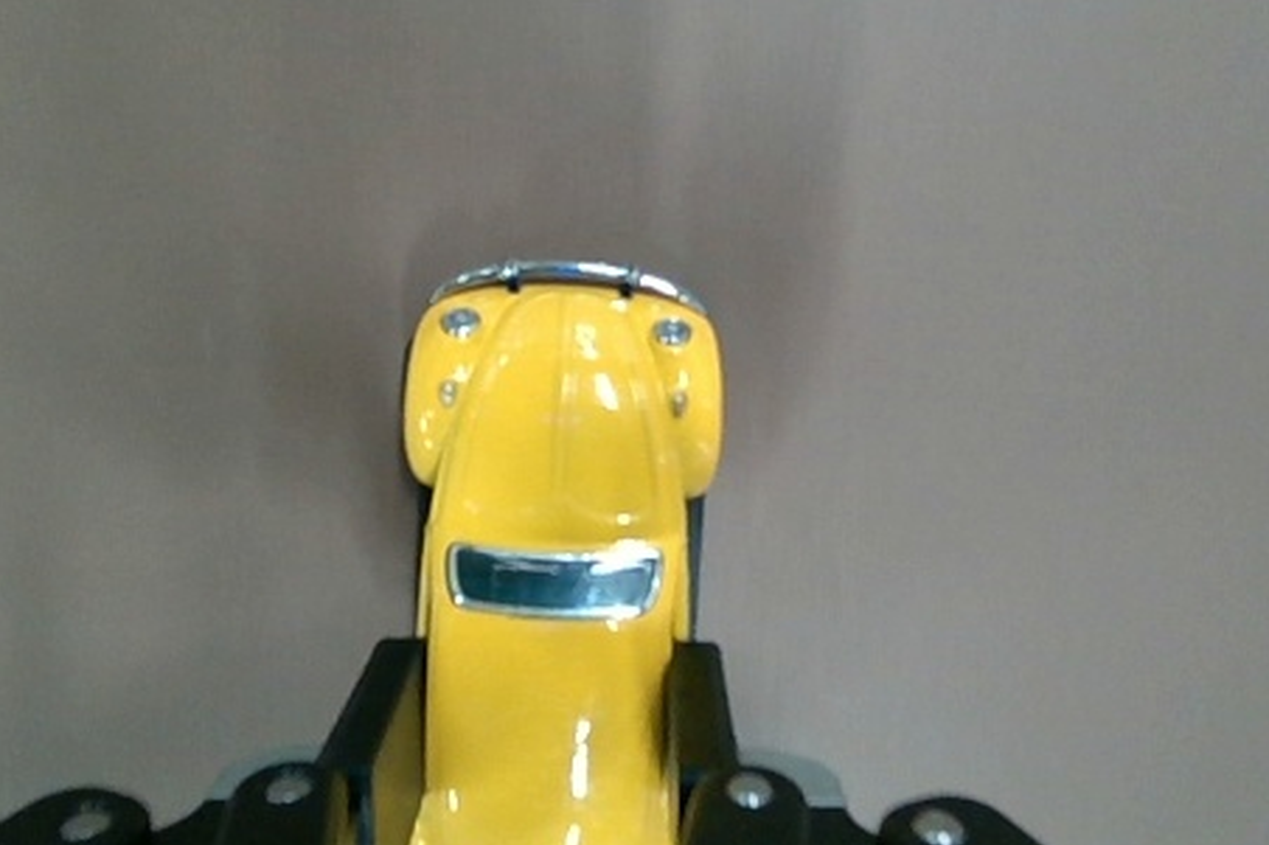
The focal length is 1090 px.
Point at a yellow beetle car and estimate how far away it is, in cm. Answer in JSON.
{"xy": [565, 383], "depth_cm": 15.0}
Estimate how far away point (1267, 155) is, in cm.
17.2
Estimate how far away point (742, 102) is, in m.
0.168
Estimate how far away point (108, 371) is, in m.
0.170
